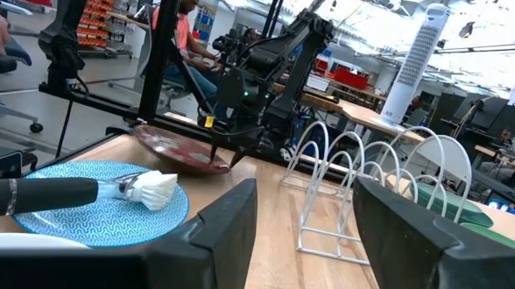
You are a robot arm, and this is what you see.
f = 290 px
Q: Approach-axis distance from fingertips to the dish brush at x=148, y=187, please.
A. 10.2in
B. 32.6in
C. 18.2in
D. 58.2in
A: A. 10.2in
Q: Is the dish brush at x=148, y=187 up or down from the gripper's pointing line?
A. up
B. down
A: B. down
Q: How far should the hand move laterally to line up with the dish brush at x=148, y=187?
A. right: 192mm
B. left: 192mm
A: B. left: 192mm
